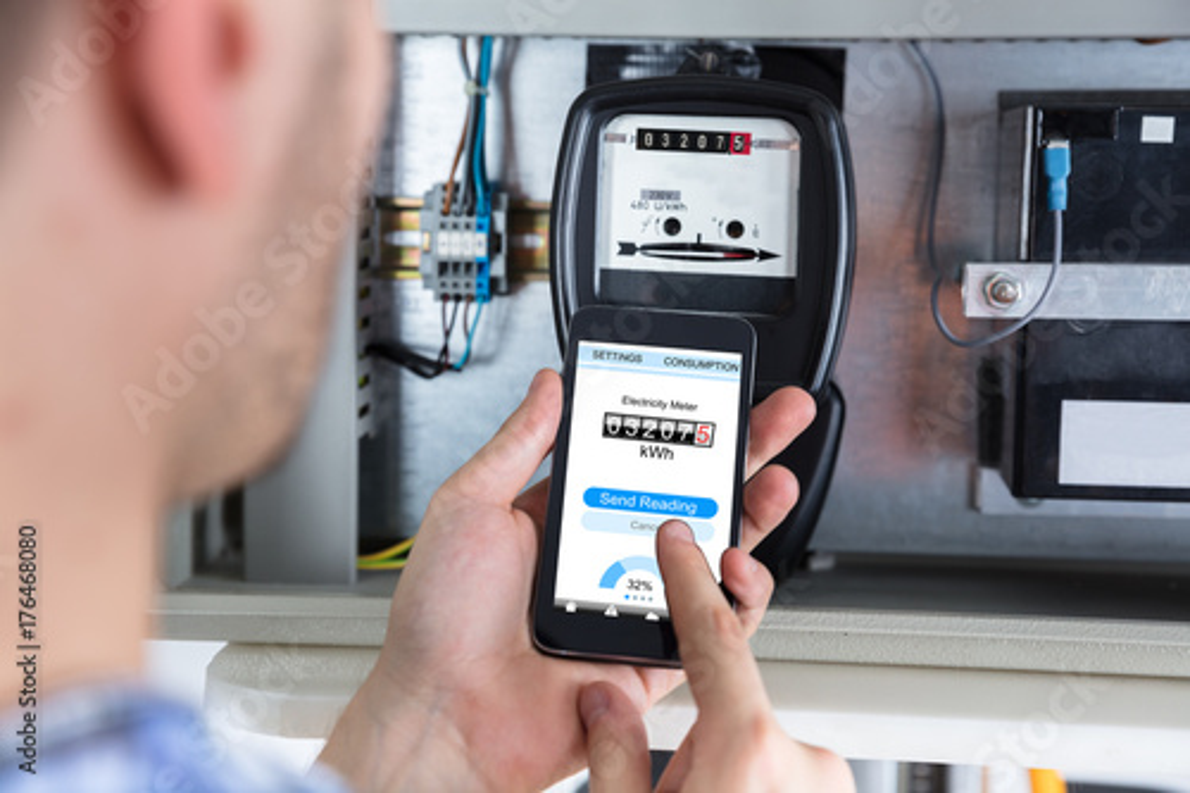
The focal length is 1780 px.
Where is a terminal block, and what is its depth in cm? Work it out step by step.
Position in the image: (465, 248)
Edge pixels: (443, 184), (479, 301)
Size in the image = sqrt((479 - 443)**2 + (301 - 184)**2) = 122 px
Physical size ~ 5.6 cm
Depth = focal length * physical size / size in the image = 1780 * 5.6 / 122 = 81.7 cm
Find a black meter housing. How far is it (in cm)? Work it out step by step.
Position in the image: (765, 303)
Edge pixels: (636, 84), (831, 475)
Size in the image = sqrt((831 - 636)**2 + (475 - 84)**2) = 437 px
Physical size ~ 18.0 cm
Depth = focal length * physical size / size in the image = 1780 * 18.0 / 437 = 73.3 cm
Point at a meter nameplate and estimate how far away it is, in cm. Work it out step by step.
Position in the image: (700, 196)
Edge pixels: (600, 189), (796, 201)
Size in the image = sqrt((796 - 600)**2 + (201 - 189)**2) = 196 px
Physical size ~ 8.1 cm
Depth = focal length * physical size / size in the image = 1780 * 8.1 / 196 = 73.6 cm
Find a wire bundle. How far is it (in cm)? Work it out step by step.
Position in the image: (460, 205)
Edge pixels: (431, 379), (489, 36)
Size in the image = sqrt((489 - 431)**2 + (379 - 36)**2) = 348 px
Physical size ~ 16.2 cm
Depth = focal length * physical size / size in the image = 1780 * 16.2 / 348 = 82.9 cm
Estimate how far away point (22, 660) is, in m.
0.435
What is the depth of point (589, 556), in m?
0.677
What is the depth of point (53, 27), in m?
0.403
